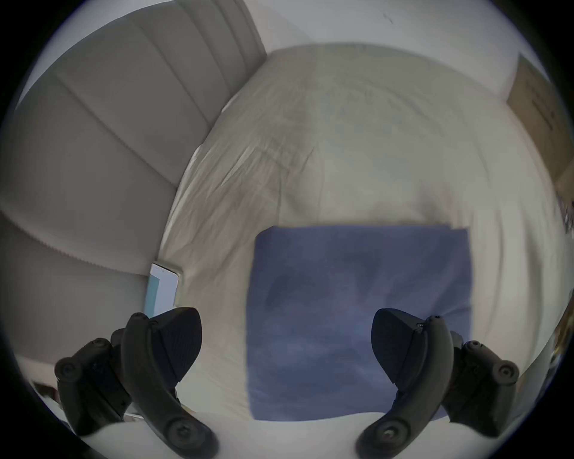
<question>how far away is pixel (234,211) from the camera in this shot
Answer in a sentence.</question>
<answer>Looking through the camera, pixel (234,211) is about 203 mm away.</answer>
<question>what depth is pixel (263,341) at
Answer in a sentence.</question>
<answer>From where the picture was taken, pixel (263,341) is about 141 mm away.</answer>
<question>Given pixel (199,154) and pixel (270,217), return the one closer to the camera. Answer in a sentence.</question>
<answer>Of pixel (199,154) and pixel (270,217), nearest the camera position is pixel (270,217).</answer>
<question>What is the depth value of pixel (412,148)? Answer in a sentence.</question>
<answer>The z-distance from the camera to pixel (412,148) is 175 mm.</answer>
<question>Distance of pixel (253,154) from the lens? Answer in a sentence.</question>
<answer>Judging by eye, pixel (253,154) is 231 mm from the camera.</answer>
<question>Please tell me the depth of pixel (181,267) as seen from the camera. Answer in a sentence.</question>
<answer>From the lens, pixel (181,267) is about 198 mm away.</answer>
